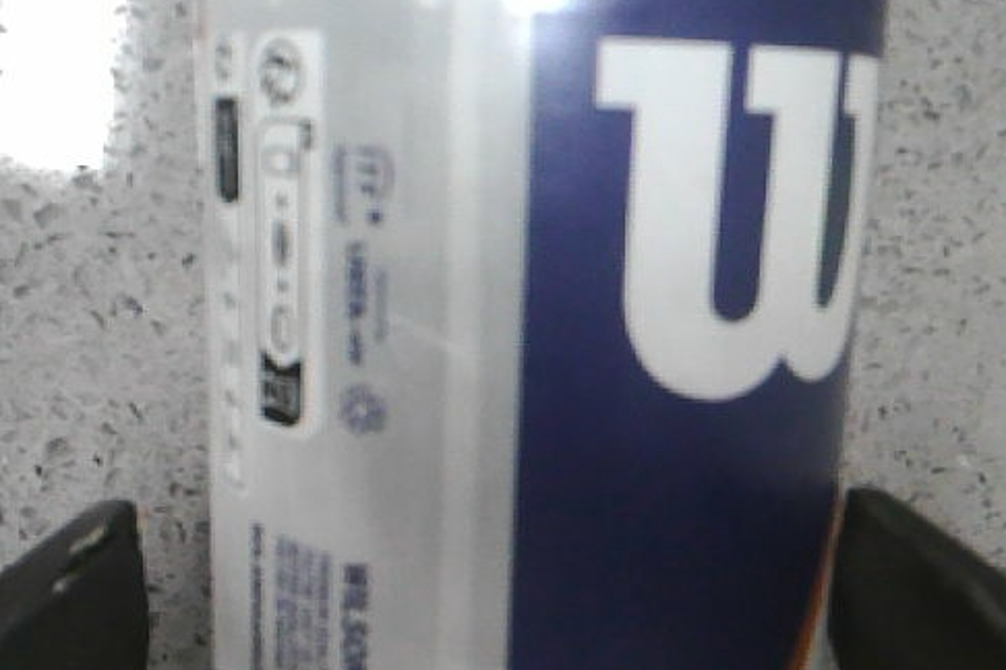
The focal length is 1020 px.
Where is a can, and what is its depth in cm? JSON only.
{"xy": [541, 79], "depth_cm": 7.6}
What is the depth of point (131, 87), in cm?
14.6
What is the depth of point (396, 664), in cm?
8.9
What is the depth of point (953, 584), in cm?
9.1
